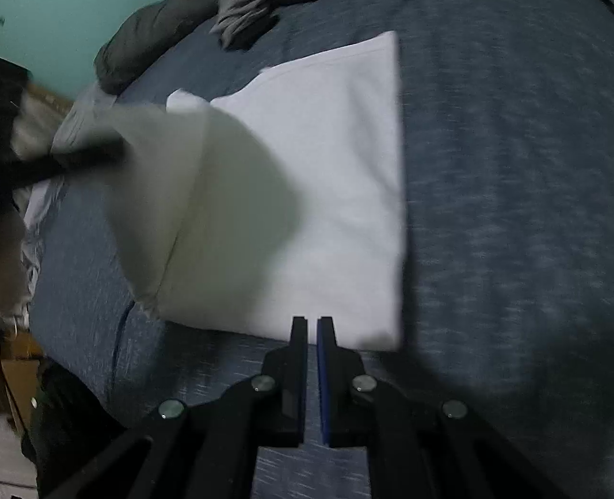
<question>How much distance separates the camera from pixel (x=72, y=273) in m? Tell me briefly.</question>
<answer>The z-distance from the camera to pixel (x=72, y=273) is 0.540 m.</answer>
<question>How much distance separates the camera from pixel (x=416, y=250) in m? Tell me briefly.</question>
<answer>The z-distance from the camera to pixel (x=416, y=250) is 0.179 m.</answer>
<question>How much distance separates the camera from pixel (x=278, y=94) in m? Tell me briefly.</question>
<answer>The z-distance from the camera to pixel (x=278, y=94) is 0.309 m.</answer>
<question>How much distance separates the camera from pixel (x=156, y=473) in m? Tell me briefly.</question>
<answer>The z-distance from the camera to pixel (x=156, y=473) is 0.045 m.</answer>
<question>How much distance separates the camera from pixel (x=275, y=332) in m? Tell me briefly.</question>
<answer>The z-distance from the camera to pixel (x=275, y=332) is 0.206 m.</answer>
